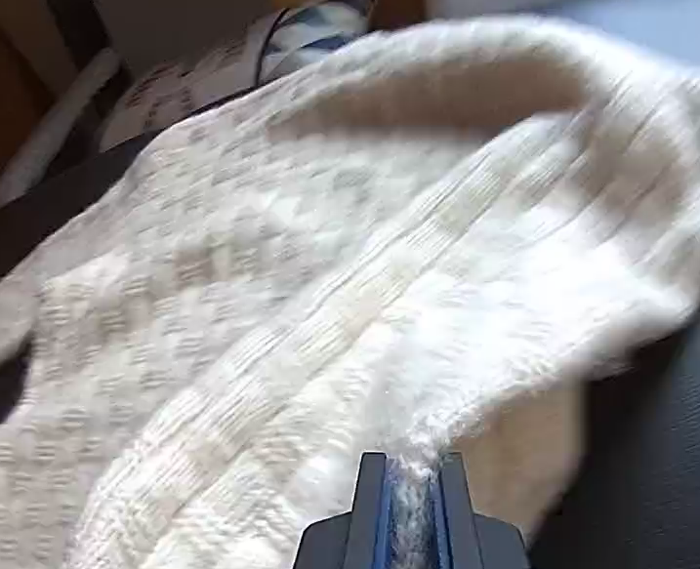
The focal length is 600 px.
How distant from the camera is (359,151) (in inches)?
14.53

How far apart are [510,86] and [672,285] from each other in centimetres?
15.2

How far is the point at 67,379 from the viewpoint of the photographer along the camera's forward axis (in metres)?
0.350

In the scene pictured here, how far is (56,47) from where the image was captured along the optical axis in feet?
4.599

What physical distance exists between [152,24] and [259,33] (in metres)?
0.340

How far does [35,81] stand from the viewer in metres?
1.485

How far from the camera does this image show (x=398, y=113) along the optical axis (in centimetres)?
36.5

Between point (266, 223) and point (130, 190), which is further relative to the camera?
point (130, 190)

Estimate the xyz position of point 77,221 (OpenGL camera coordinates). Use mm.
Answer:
(-243, 57, -493)

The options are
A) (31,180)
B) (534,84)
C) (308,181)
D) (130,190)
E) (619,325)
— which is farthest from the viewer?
(31,180)

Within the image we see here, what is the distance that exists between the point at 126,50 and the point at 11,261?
68.8cm

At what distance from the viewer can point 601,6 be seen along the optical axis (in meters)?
0.394

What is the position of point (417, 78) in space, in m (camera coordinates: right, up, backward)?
(0.039, 0.126, -0.350)

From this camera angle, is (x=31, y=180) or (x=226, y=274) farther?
(x=31, y=180)

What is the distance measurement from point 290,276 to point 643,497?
0.675ft

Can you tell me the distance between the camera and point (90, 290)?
1.241 ft

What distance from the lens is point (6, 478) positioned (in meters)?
0.315

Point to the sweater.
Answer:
(325, 261)
